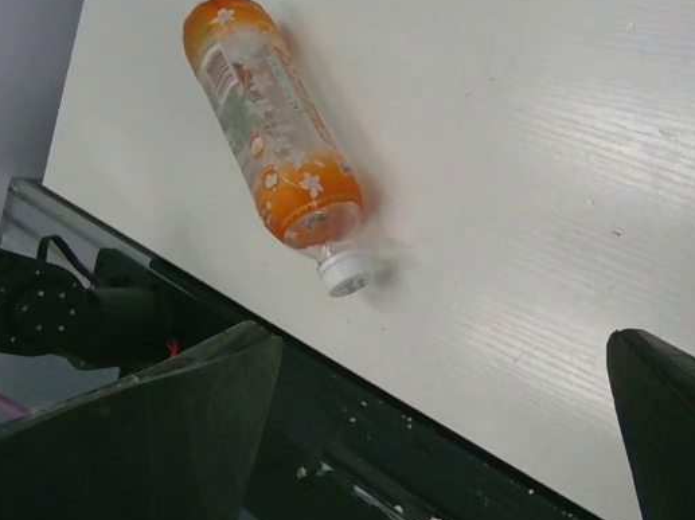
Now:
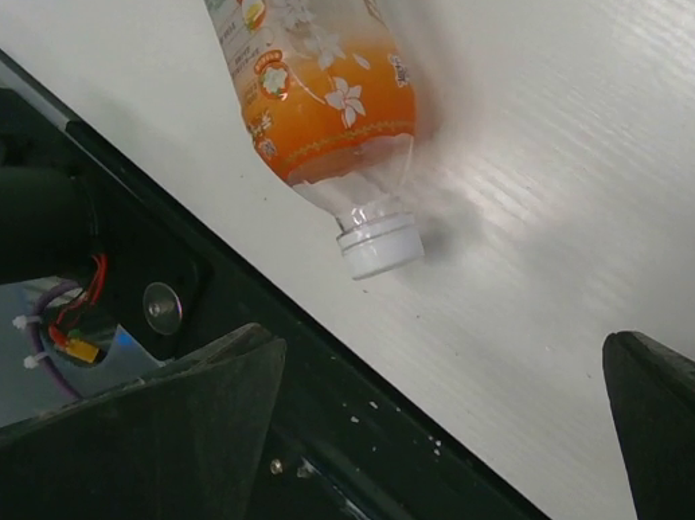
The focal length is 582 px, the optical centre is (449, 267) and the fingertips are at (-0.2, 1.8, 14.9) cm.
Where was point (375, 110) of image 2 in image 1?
[329, 188]
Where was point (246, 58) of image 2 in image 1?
[255, 173]
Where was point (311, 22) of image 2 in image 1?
[289, 147]
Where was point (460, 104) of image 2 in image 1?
[393, 190]
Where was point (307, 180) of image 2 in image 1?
[298, 243]
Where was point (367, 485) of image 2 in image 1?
[366, 470]
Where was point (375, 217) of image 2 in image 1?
[337, 251]
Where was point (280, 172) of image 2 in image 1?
[279, 235]
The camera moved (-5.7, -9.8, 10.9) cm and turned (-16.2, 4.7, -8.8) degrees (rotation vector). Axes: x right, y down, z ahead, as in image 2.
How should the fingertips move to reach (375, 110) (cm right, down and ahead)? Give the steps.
Same point in image 1: (329, 188)
Lens distortion: small
With the camera's turn undone = (329, 188) rotated by (16.2, -4.7, 8.8) degrees = (294, -19)
Shift in y = -19 − 110 = -129 px
Pixels from centre = -19 − 267 = -286 px
Depth = (focal length × move down − pixels from centre × move ahead) / shift = (582 × (-9.8) − (-286) × 10.9) / (-129) = (-5703.6 − (-3117.4)) / (-129) = -2586.2 / (-129) = 20.0 cm
Right of the camera = (x − centre x) × depth / focal length = (375 − 449) × 20.0 / 582 = -2.5 cm
Down from the camera = (y − centre y) × depth / focal length = (110 − 267) × 20.0 / 582 = -5.4 cm
From the fingertips = (right, down, depth) − fingertips = (-2.5, -5.4, 20.0) − (-0.2, 1.8, 14.9) = (-2.3, -7.2, 5.1) cm
Is that point where the fingertips would close? no
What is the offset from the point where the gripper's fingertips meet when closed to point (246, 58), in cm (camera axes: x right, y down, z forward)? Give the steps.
Same point in image 1: (255, 173)
Lens distortion: small
With the camera's turn undone = (255, 173) rotated by (16.2, -4.7, 8.8) degrees = (210, -53)
Shift in y = -53 − 58 = -111 px
Pixels from centre = -53 − 267 = -320 px
Depth = (focal length × move down − pixels from centre × move ahead) / shift = (582 × (-9.8) − (-320) × 10.9) / (-111) = (-5703.6 − (-3488)) / (-111) = -2215.6 / (-111) = 20.0 cm
Right of the camera = (x − centre x) × depth / focal length = (246 − 449) × 20.0 / 582 = -7.0 cm
Down from the camera = (y − centre y) × depth / focal length = (58 − 267) × 20.0 / 582 = -7.2 cm
From the fingertips = (right, down, depth) − fingertips = (-7.0, -7.2, 20.0) − (-0.2, 1.8, 14.9) = (-6.8, -9.0, 5.1) cm
Is that point where the fingertips would close? no
